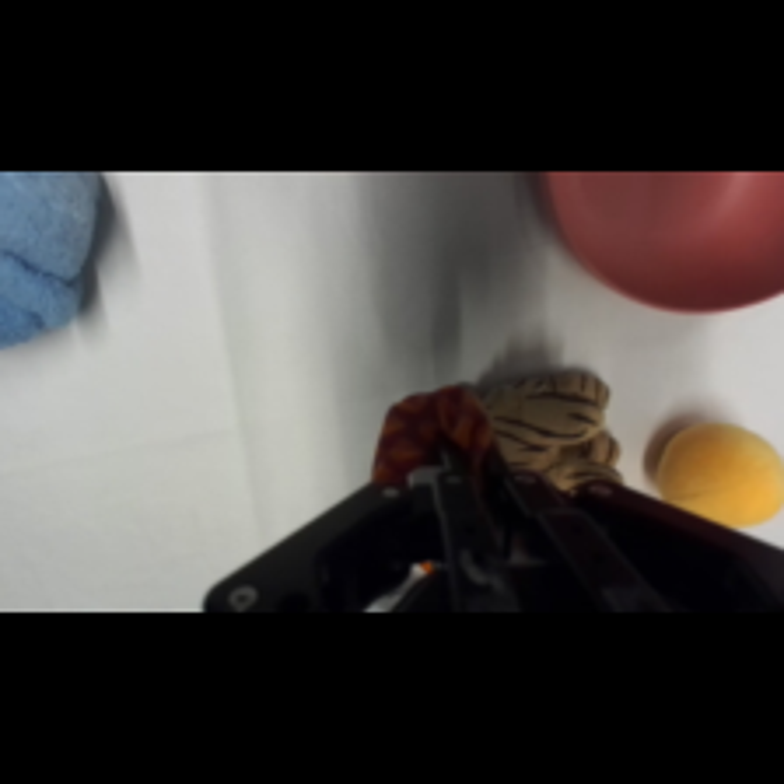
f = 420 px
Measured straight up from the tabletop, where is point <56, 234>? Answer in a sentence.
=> Its height is 52 mm.
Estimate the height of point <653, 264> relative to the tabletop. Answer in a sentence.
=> Its height is 16 mm.
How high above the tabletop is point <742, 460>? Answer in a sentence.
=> Its height is 46 mm.
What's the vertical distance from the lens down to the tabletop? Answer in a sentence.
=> The camera is at 292 mm.
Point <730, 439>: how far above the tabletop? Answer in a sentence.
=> It's 37 mm up.
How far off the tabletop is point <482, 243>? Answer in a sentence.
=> Its height is 0 mm.
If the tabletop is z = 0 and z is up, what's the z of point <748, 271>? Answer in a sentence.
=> It's 37 mm up.
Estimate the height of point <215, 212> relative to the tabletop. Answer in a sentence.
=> Its height is 0 mm.
